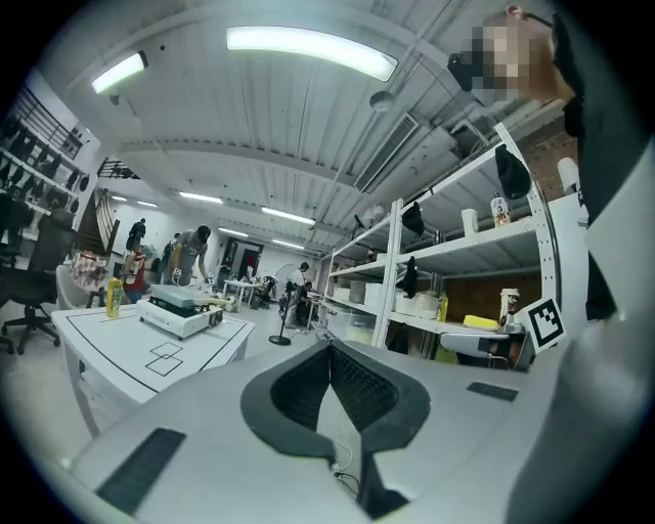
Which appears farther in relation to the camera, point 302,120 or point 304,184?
point 304,184

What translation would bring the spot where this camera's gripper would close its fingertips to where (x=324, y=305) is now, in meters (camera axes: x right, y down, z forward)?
(-0.035, 0.586, 2.161)

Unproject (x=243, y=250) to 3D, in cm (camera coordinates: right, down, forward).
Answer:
(-282.3, -43.5, 483.5)

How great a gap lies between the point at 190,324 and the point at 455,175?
1508 mm

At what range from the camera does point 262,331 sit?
116.38 inches

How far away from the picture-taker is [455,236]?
4.024 feet

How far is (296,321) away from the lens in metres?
4.055

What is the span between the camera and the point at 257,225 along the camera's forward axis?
15.858ft

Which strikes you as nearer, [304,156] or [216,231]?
[304,156]

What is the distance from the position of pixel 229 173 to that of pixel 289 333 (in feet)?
11.726

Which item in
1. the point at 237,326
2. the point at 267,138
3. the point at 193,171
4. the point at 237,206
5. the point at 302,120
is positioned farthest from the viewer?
the point at 237,206

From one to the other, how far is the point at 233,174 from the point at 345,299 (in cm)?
315.0

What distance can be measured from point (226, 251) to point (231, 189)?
2.258 metres

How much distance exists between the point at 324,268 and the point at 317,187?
309.9cm

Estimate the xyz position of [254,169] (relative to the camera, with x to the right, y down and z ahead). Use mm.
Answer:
(-1319, -1713, 2414)

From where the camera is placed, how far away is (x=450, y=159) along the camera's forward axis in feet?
3.750

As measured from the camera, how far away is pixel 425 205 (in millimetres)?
1018

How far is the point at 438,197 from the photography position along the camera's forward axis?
890mm

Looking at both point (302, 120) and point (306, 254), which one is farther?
point (306, 254)

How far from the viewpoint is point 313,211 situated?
368.0 cm

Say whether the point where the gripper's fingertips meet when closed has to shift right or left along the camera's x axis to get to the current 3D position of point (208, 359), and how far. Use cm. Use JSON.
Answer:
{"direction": "left", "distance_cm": 38.1}

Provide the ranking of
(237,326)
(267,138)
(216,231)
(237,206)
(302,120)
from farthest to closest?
(216,231) > (237,206) > (267,138) > (302,120) > (237,326)

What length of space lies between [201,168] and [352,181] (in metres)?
3.061

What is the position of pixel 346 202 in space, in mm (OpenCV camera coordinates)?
(402, -1247, 3014)

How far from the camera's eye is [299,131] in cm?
159.0

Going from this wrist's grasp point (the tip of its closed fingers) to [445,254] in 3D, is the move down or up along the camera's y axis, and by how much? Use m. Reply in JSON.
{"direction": "up", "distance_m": 0.104}

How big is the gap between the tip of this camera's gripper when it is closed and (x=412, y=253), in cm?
103.6
